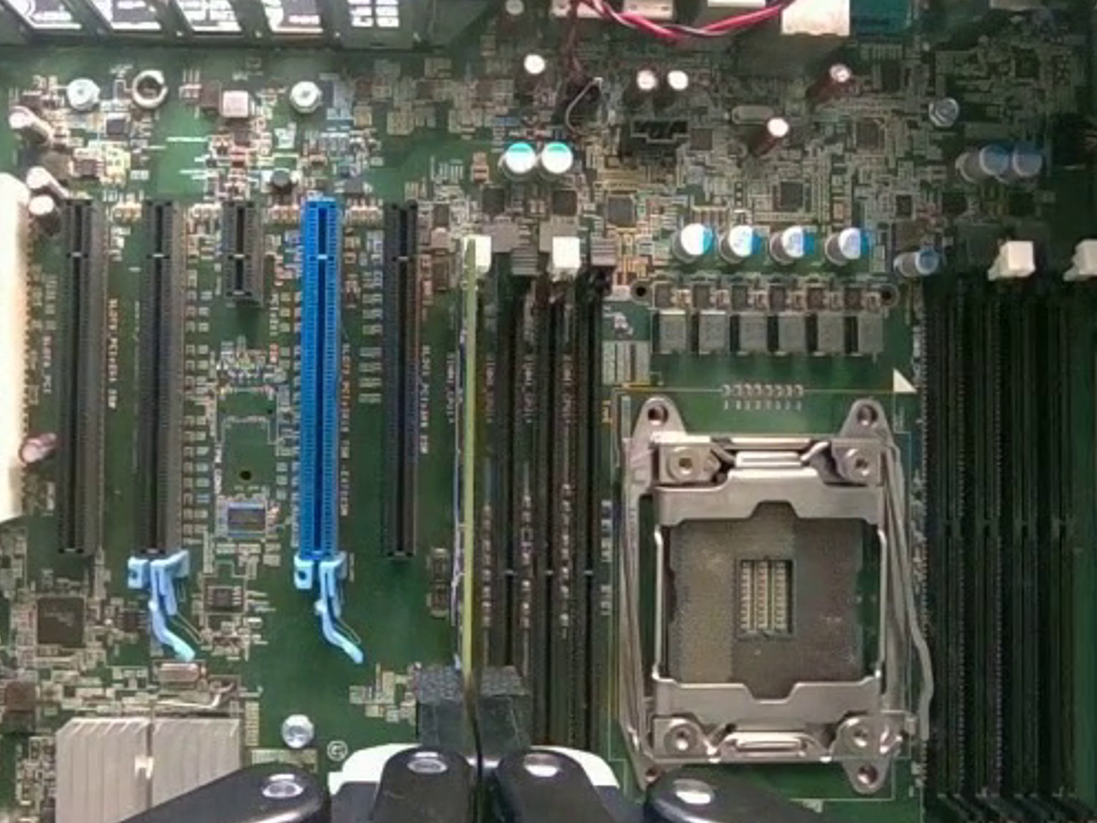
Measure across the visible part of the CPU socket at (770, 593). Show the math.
Actual size ~ 8.4 cm
Opposite edges: (767, 762), (774, 437)
Apparent size = sqrt((774 - 767)**2 + (762 - 437)**2) = 325 px
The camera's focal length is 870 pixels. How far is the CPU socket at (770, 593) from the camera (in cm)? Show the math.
Distance = focal length * actual size / apparent size = 870 * 8.4 / 325 = 22.5 cm
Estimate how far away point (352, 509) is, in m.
0.226
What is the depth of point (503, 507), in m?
0.224
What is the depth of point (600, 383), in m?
0.227
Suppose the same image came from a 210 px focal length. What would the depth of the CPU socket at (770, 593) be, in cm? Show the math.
Distance = focal length * actual size / apparent size = 210 * 8.4 / 325 = 5.4 cm
